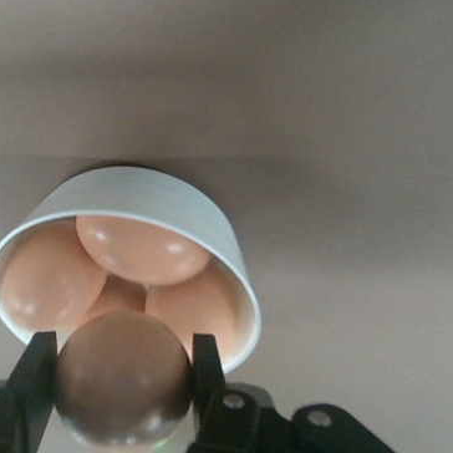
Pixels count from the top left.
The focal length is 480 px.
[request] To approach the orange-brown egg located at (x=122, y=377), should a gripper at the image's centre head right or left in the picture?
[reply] Left.
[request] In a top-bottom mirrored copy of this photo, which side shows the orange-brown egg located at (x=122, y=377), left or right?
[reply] Left.
